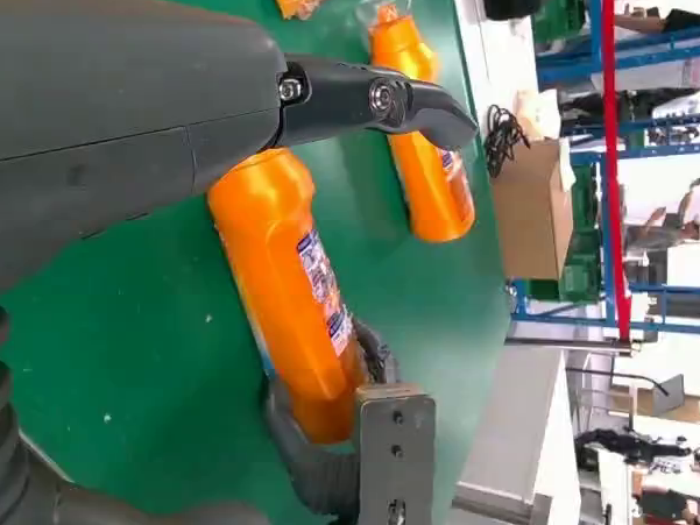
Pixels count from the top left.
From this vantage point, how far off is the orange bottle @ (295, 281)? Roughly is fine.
0.35 m
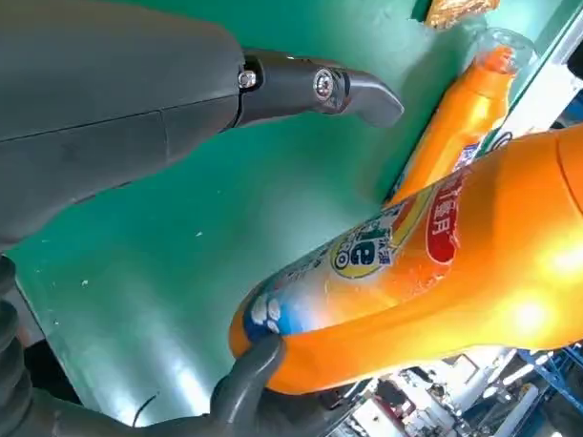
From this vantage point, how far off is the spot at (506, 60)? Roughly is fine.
0.44 m
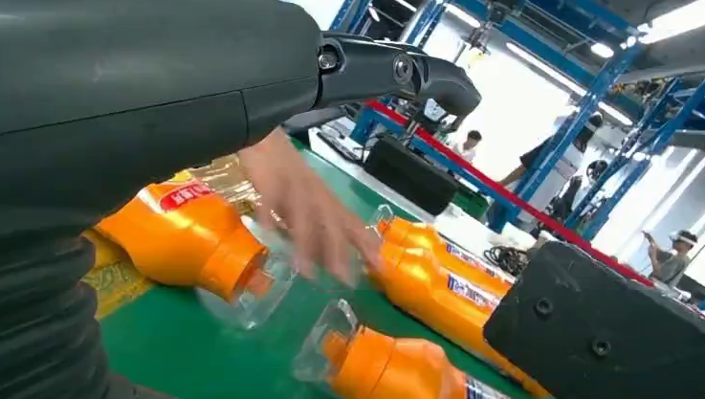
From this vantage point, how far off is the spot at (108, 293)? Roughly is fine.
0.29 m
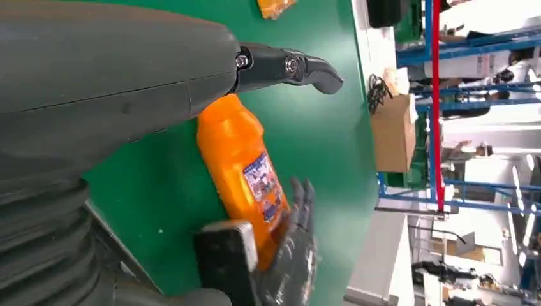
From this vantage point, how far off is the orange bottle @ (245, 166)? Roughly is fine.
0.34 m
